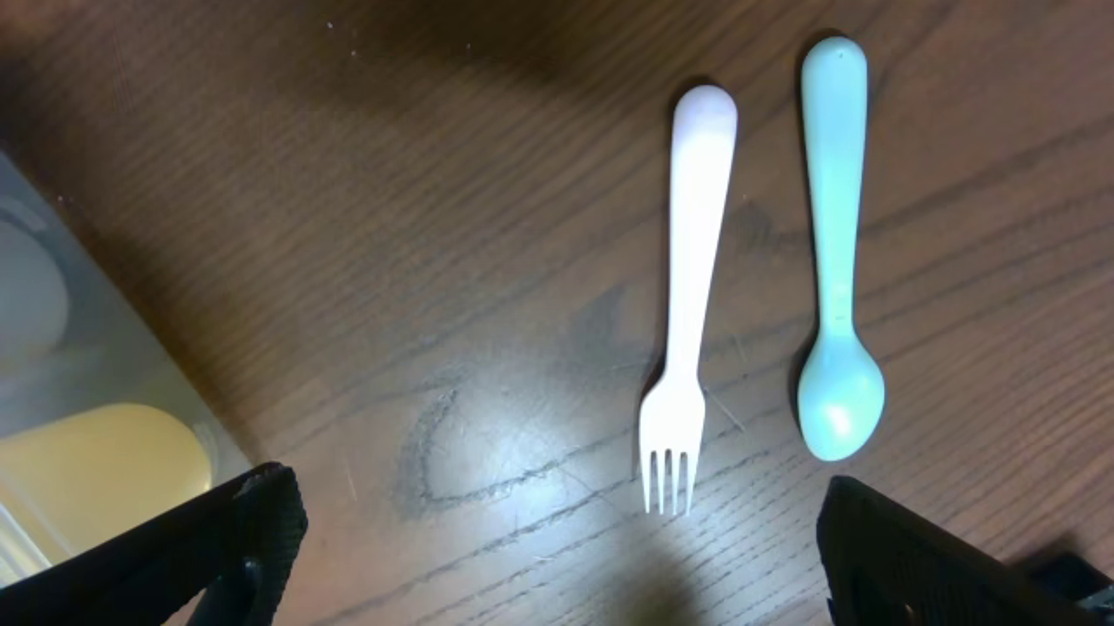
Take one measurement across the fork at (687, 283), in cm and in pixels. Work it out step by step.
True size ≈ 16.5 cm
Endpoints: (661, 512), (710, 85)
Size in pixels = sqrt((710 - 661)^2 + (512 - 85)^2) = 430 px
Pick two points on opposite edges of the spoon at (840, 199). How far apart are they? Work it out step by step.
True size ≈ 15.4 cm
Endpoints: (840, 37), (840, 458)
Size in pixels = 458 - 37 = 421 px
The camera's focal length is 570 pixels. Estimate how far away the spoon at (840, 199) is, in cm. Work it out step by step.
Depth = focal length * true size / size in pixels = 570 * 15.4 / 421 = 20.9 cm
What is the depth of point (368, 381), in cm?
22.1
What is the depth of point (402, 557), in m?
0.24
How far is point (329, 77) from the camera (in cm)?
19.4
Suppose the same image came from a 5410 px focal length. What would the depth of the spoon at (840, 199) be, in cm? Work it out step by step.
Depth = focal length * true size / size in pixels = 5410 * 15.4 / 421 = 197.9 cm
